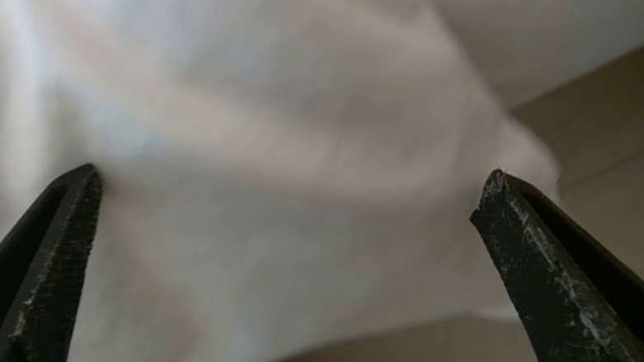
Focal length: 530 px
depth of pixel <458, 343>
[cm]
About 67.0 cm from the camera.
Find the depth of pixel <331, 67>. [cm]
Roughly 11.9 cm from the viewpoint.
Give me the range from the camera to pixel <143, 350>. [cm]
Pixel <143, 350> sits about 14.3 cm away.
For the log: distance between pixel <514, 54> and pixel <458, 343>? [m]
About 0.508 m, straight-line.
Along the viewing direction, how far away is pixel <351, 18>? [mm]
I'd say 119 mm.
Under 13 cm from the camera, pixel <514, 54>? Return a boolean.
False
